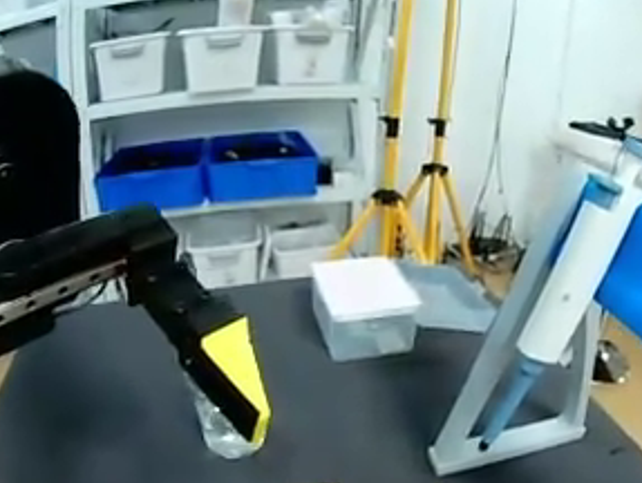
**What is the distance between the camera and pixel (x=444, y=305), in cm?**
58

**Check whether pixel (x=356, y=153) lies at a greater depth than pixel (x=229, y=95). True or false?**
True.

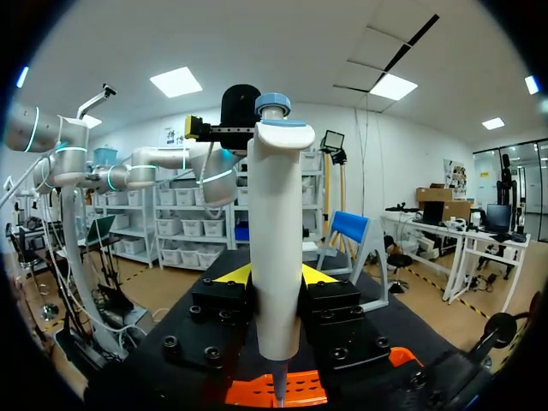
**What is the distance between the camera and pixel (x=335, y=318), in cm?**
6

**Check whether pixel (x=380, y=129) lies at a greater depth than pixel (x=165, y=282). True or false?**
True.

